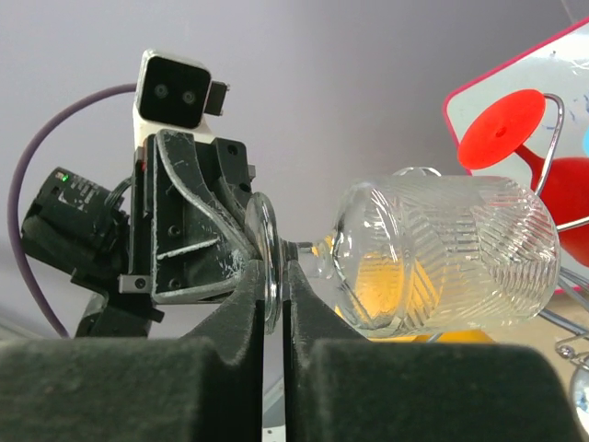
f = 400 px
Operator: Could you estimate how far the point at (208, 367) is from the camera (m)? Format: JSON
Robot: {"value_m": 0.035}
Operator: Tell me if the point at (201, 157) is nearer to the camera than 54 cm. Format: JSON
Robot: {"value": true}
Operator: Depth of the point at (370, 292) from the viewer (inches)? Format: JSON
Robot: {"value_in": 5.6}
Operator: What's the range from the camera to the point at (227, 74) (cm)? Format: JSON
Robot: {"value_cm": 60.6}
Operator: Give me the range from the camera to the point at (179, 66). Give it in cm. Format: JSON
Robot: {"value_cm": 24.9}
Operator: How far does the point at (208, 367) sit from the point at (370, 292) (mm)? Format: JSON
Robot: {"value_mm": 113}
